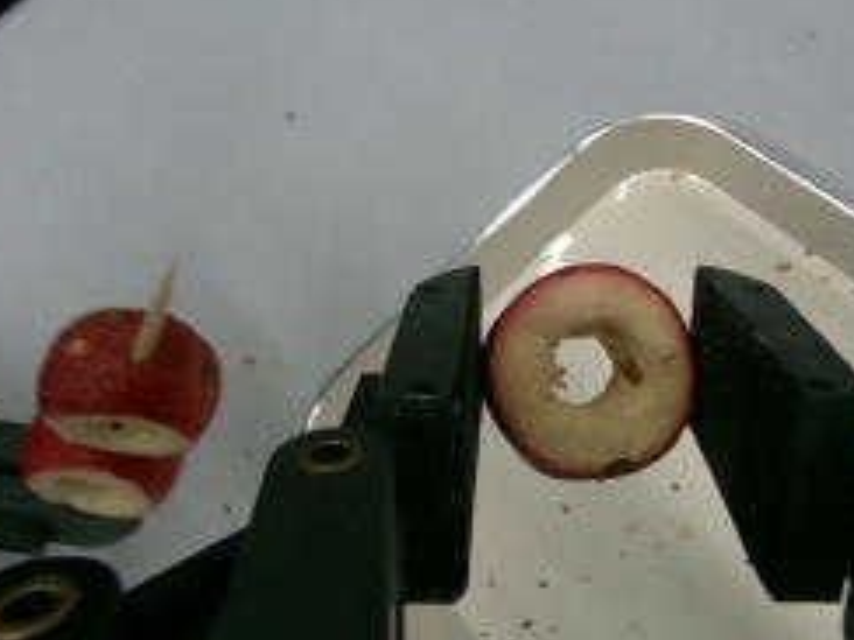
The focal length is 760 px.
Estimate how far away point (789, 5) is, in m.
0.240
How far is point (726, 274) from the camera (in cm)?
9.6
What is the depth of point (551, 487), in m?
0.193
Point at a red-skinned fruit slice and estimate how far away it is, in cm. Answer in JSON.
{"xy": [589, 442], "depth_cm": 8.3}
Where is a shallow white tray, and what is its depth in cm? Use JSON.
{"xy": [617, 606], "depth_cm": 17.6}
